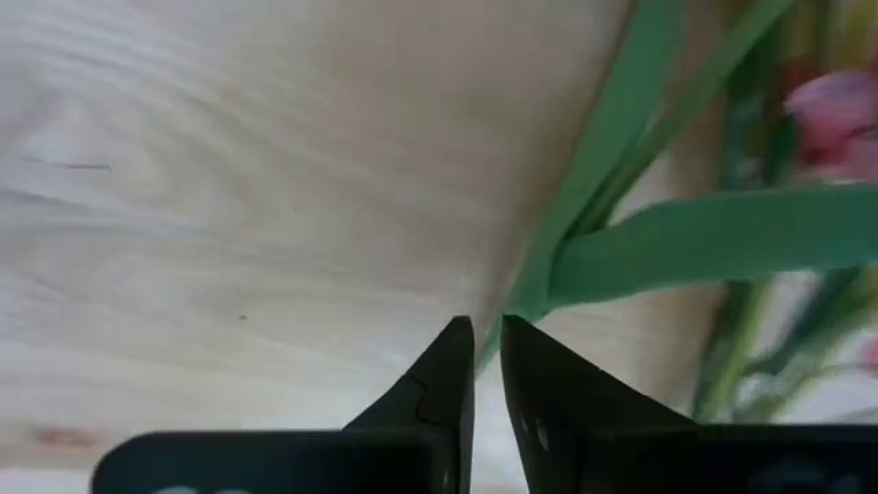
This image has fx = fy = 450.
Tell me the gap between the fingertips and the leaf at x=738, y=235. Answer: 5.7 cm
